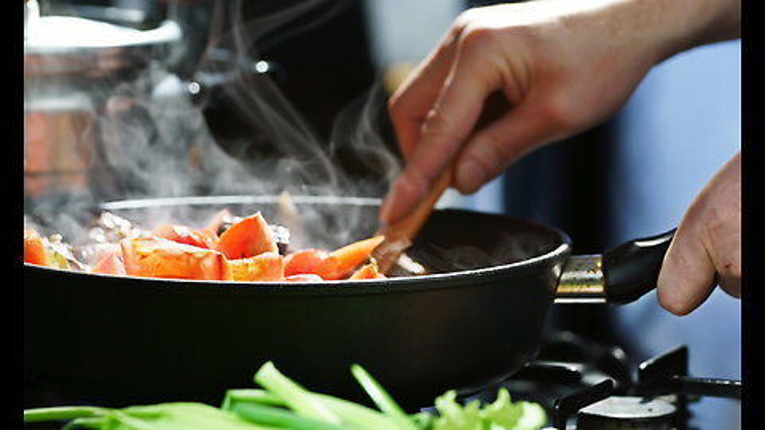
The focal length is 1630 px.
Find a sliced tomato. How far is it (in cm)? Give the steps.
Location: (172, 260)
Edges: (123, 252), (230, 268)
Apparent span = √((230 - 123)² + (268 - 252)²) = 108 px
Actual span ≈ 4.9 cm
Distance from the camera = focal length × actual span / apparent span = 1630 × 4.9 / 108 = 74.0 cm
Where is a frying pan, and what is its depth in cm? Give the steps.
Location: (321, 320)
Edges: (24, 344), (655, 277)
Apparent span = √((655 - 24)² + (344 - 277)²) = 635 px
Actual span ≈ 28.5 cm
Distance from the camera = focal length × actual span / apparent span = 1630 × 28.5 / 635 = 73.2 cm
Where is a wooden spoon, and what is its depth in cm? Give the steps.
Location: (408, 225)
Edges: (378, 268), (453, 169)
Apparent span = √((453 - 378)² + (268 - 169)²) = 124 px
Actual span ≈ 7.1 cm
Distance from the camera = focal length × actual span / apparent span = 1630 × 7.1 / 124 = 93.3 cm
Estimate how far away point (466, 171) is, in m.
0.982
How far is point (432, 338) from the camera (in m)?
0.739
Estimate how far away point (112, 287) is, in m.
0.713
